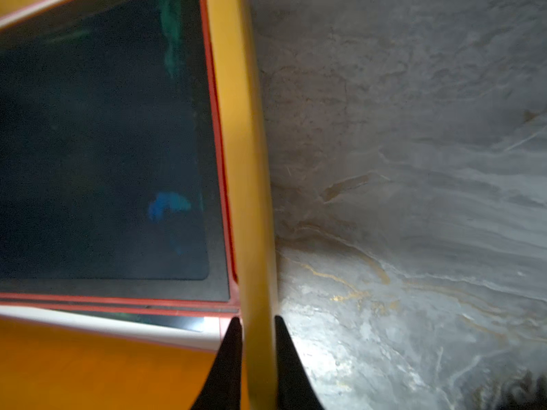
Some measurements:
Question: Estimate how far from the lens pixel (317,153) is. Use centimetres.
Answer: Depth: 12.0cm.

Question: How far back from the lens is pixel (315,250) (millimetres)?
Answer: Pixel (315,250) sits about 125mm away.

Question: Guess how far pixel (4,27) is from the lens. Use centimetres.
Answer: Somewhere near 11.8cm.

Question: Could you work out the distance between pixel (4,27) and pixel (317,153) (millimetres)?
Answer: Best guess: 186mm.

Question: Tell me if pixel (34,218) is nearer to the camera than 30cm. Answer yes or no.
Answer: Yes.

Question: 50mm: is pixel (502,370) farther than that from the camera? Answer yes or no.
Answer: Yes.

